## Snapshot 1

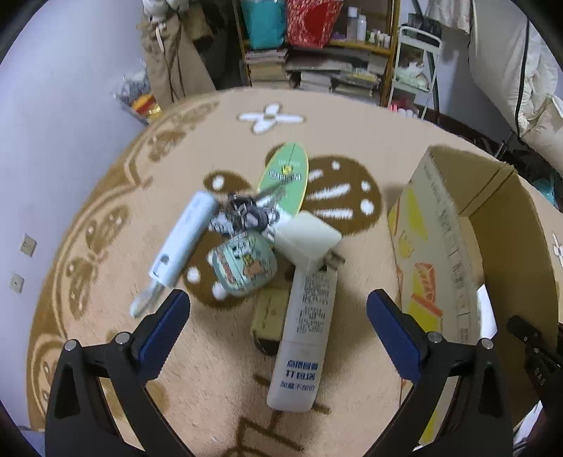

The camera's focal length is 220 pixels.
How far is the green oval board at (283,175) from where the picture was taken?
~25.4 cm
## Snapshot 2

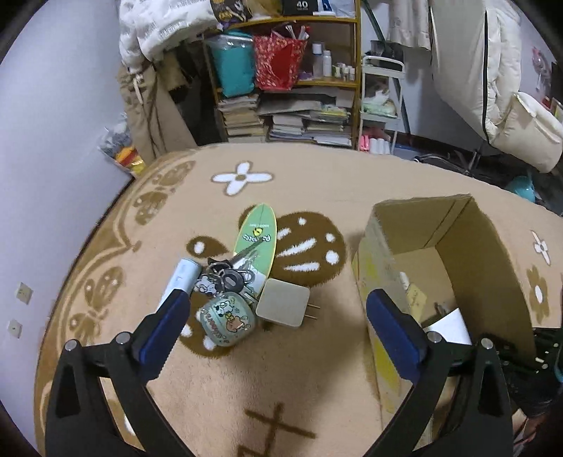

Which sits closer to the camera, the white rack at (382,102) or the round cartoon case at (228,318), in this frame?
The round cartoon case
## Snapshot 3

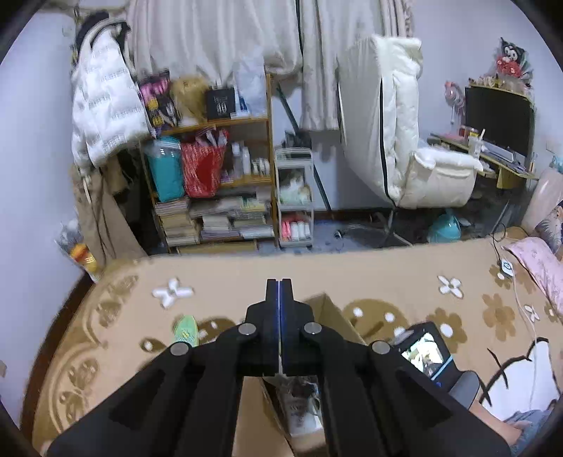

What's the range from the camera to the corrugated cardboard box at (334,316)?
~31.6 cm
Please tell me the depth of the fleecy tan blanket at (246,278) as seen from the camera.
~51.9 cm
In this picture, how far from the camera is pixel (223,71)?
~87.7 cm
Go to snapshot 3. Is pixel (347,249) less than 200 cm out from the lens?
Yes
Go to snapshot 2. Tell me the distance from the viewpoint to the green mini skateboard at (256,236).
~29.2 cm
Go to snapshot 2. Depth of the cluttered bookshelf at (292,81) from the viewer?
~76.2 cm
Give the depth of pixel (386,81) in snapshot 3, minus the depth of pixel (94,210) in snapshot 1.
27.2 cm
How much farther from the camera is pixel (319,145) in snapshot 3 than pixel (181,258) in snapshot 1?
108.7 cm
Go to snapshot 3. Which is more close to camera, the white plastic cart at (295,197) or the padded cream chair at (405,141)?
The padded cream chair
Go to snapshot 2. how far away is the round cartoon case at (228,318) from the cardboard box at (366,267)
~15.4 cm
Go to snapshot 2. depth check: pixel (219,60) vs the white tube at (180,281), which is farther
Pixel (219,60)
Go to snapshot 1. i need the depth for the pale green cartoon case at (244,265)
~19.2 cm
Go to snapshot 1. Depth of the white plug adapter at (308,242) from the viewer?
~19.2 cm
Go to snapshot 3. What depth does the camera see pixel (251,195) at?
~122.9 cm
